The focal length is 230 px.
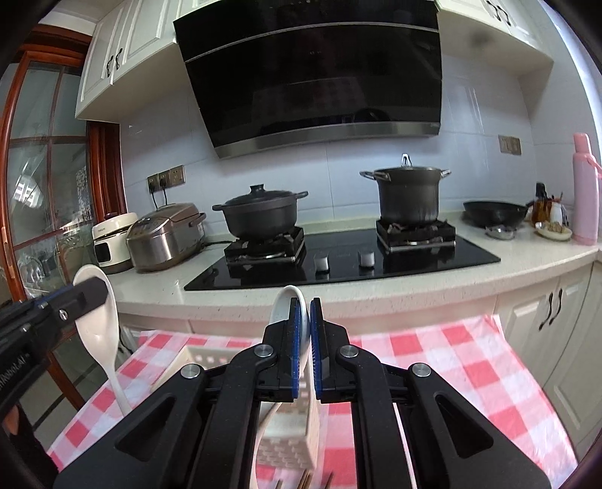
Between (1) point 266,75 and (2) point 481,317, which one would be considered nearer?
(2) point 481,317

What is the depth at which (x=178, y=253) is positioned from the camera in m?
0.76

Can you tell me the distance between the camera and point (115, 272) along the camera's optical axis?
776 millimetres

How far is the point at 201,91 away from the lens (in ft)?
2.12

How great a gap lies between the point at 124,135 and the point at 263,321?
138.5 centimetres

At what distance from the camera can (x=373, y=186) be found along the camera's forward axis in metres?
0.91

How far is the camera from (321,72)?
0.61 metres

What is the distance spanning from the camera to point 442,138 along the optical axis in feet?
2.64

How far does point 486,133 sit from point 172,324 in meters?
1.45

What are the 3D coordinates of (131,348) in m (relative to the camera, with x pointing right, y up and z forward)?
(-0.591, -0.342, 0.589)

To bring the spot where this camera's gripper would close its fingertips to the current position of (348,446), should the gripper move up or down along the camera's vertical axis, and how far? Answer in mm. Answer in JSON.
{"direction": "down", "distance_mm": 211}

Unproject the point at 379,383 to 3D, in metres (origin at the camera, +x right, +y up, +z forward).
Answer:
(0.025, -0.043, 0.062)

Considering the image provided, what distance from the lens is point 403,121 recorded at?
714 mm

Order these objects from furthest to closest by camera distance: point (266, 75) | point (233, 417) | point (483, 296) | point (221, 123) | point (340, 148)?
1. point (340, 148)
2. point (221, 123)
3. point (266, 75)
4. point (483, 296)
5. point (233, 417)

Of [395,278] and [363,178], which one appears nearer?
[395,278]

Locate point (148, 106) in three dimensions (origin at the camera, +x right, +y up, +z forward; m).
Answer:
(-0.857, 0.794, 0.894)

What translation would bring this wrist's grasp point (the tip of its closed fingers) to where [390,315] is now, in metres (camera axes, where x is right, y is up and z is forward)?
(0.168, -0.091, 0.281)

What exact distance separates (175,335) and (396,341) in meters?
0.52

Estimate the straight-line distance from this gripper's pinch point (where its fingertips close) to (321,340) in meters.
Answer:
0.04

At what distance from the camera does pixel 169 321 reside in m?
0.50

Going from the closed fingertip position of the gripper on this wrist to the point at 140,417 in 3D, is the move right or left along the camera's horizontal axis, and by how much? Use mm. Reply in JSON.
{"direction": "left", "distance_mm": 47}

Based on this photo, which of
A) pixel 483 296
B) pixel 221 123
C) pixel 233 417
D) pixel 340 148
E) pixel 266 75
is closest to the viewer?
pixel 233 417

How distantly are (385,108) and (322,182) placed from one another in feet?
1.32

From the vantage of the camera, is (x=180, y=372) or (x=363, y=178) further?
(x=363, y=178)

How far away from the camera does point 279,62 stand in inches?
22.97

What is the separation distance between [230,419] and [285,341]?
0.04 meters

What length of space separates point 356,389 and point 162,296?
593 millimetres
